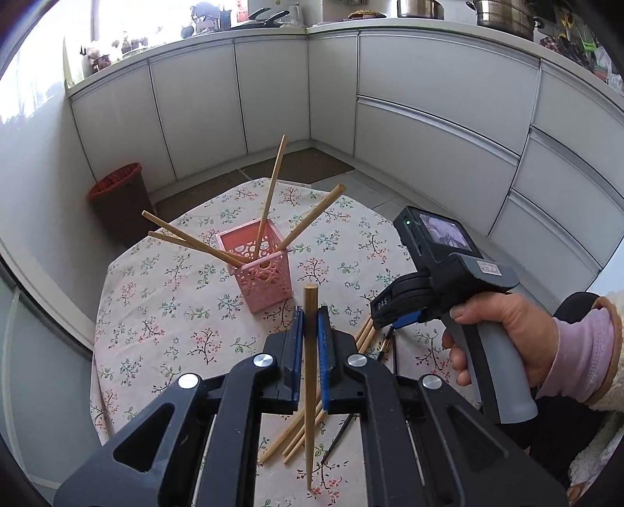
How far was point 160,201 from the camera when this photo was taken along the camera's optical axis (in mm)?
1054

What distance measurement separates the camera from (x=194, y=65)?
2.353 ft

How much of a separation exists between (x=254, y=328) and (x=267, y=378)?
0.846 feet

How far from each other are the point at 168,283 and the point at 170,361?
15.1cm

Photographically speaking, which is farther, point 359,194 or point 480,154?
point 359,194

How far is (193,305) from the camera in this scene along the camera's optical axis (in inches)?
13.41

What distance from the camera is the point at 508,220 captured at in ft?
1.922

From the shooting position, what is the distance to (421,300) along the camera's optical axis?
0.563 feet

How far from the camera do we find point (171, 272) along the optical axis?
387 millimetres

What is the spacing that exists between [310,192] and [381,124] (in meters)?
0.606

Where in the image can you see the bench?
[156, 312]

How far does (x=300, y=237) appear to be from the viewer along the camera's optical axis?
0.443 meters

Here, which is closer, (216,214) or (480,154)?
(216,214)

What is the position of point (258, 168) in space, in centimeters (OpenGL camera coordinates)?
(-29.2, 47.6, -123.6)

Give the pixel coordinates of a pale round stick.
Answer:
[311,390]

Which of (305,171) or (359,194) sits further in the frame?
(305,171)

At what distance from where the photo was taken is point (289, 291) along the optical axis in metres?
0.341

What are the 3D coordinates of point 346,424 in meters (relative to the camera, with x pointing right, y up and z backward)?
(0.039, -0.193, -0.223)

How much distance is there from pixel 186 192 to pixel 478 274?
1285 millimetres
